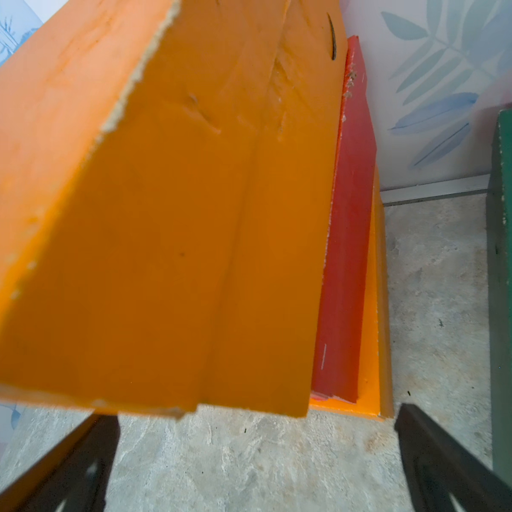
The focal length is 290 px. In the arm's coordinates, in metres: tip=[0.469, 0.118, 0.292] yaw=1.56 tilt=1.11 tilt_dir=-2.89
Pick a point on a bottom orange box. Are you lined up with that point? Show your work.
Bottom orange box: pixel (375, 393)
Going straight down, the gripper lands at: (266, 420)
Error right in the picture ≈ 0.015 m
Error up in the picture ≈ 0.030 m
Picture right, in the arm's axes = (cos(yaw), sin(yaw)) = (cos(1.56), sin(1.56)) = (0.011, 1.000)
Picture up, in the arm's axes = (-sin(yaw), cos(yaw)) = (-1.000, 0.011)
Move = error right · picture right + error up · picture up = 0.015 · (0.011, 1.000) + 0.030 · (-1.000, 0.011) = (-0.030, 0.015) m
New position = tip + move = (0.469, 0.118) + (-0.030, 0.015) = (0.439, 0.133) m
Length of the move = √((-0.030)² + 0.015²) = 0.034 m
Lined up (within 0.02 m)? 0.034 ≥ 0.02, so no
